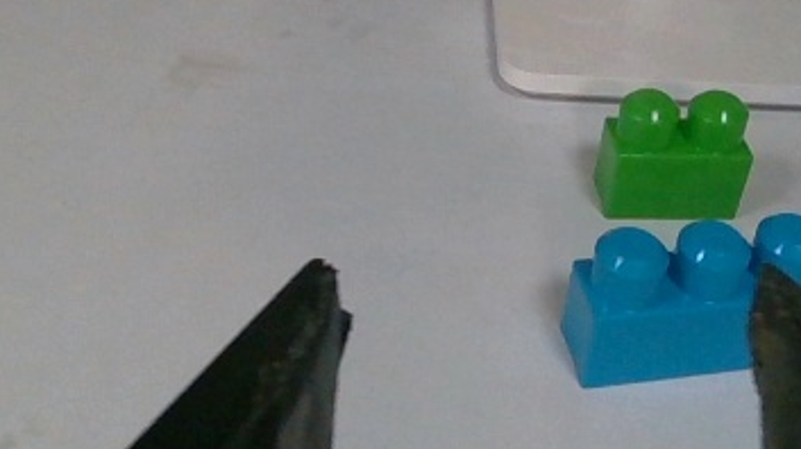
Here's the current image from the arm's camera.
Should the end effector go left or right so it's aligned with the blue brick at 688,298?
Right.

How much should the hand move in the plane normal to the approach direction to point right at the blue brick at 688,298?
Right: 7.8 centimeters, down: 15.3 centimeters.

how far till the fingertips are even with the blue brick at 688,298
17.5 centimeters.

